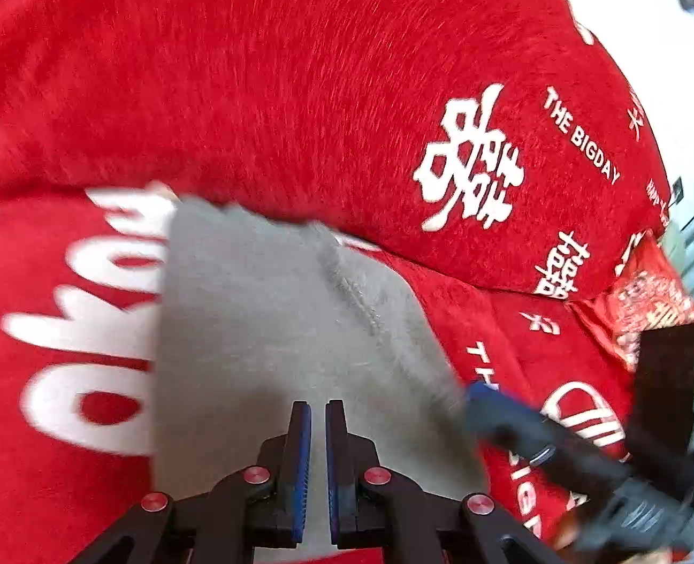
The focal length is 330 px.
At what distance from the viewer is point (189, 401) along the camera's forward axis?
0.146 m

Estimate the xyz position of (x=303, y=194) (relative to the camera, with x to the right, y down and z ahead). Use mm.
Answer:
(-41, -86, 314)

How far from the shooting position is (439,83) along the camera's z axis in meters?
0.305

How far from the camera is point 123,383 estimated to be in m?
0.159

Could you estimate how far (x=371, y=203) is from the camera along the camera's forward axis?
0.346m

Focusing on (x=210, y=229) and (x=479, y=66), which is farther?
(x=479, y=66)

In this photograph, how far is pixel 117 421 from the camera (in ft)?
0.463

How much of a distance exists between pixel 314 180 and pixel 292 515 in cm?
28.7

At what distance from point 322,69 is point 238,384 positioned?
10.64 inches

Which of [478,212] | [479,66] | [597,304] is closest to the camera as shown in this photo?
[479,66]

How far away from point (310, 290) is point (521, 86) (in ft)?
1.321

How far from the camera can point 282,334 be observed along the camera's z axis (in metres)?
0.198

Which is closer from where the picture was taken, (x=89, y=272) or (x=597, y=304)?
(x=89, y=272)

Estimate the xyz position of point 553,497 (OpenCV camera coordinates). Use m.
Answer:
(0.243, 0.229, 0.259)

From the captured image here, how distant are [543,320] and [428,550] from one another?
0.619m

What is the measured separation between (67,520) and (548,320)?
722 millimetres

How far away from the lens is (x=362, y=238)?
42.2 cm

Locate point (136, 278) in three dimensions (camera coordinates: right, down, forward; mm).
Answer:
(-162, -7, 219)

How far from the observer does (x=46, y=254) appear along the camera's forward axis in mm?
198

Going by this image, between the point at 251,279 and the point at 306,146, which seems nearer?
the point at 251,279

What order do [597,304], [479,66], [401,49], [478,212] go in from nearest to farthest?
[401,49] → [479,66] → [478,212] → [597,304]

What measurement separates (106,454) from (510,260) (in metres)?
0.542

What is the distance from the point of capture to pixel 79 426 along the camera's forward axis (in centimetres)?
12.6
